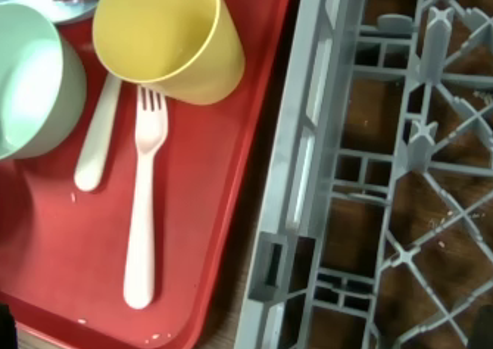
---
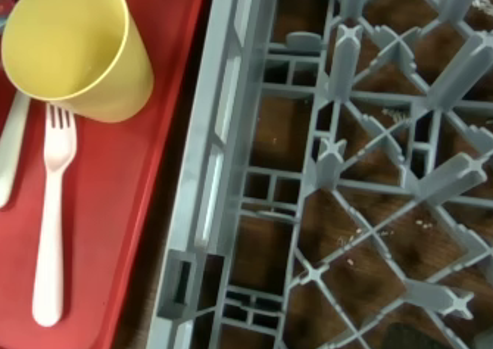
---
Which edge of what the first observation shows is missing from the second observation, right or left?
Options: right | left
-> left
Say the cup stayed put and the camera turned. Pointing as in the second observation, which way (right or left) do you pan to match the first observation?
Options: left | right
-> left
